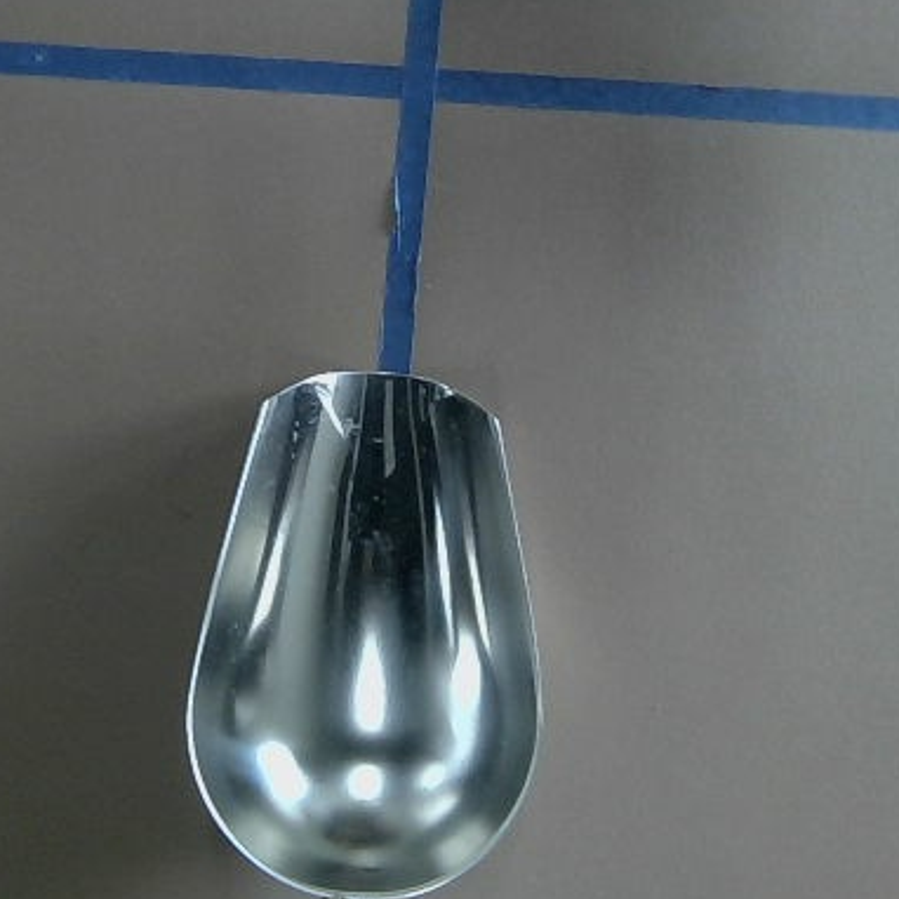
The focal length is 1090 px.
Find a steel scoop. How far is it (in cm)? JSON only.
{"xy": [368, 646], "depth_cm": 30.9}
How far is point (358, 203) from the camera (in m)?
0.339
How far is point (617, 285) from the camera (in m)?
0.336
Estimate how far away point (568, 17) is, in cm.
33.5
